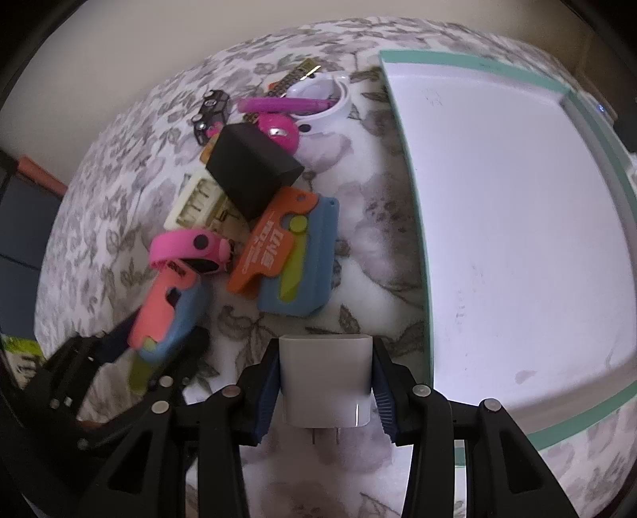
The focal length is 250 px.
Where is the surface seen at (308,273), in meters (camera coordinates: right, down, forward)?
(-0.007, -0.003, 0.122)

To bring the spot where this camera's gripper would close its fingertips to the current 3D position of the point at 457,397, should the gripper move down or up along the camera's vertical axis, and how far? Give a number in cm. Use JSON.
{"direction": "down", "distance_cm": 2.4}

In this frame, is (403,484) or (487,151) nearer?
(403,484)

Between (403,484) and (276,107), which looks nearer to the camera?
(403,484)

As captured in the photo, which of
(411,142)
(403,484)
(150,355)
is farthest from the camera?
(411,142)

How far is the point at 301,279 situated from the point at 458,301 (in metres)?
0.082

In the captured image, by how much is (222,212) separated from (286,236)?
53mm

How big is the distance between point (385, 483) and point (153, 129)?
1.586ft

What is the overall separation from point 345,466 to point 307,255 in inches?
4.70

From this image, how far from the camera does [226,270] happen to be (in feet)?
0.501

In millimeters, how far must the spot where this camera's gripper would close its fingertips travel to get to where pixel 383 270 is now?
52

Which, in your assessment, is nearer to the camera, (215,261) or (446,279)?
(446,279)

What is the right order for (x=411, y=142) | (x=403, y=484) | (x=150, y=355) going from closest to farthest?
(x=403, y=484), (x=150, y=355), (x=411, y=142)

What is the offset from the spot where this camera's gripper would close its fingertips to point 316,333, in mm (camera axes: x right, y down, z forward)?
(-5, -8, 2)

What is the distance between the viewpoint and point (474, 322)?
109 mm

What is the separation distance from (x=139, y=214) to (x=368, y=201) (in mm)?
234

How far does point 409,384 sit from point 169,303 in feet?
0.440

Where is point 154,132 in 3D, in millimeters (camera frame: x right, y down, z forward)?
(-250, -220, 248)

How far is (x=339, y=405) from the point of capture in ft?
0.319

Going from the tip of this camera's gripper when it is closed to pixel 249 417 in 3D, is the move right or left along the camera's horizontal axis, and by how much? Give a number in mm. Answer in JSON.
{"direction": "left", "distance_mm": 25}

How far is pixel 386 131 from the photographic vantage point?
15.1 cm

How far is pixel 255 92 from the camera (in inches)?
7.94

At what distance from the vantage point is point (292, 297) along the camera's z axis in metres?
0.121

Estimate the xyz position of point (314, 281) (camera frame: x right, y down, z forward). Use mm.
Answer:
(-4, 0, 120)

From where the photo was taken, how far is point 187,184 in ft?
0.476

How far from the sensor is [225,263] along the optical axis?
0.148 meters

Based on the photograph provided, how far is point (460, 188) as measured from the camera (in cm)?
12.5
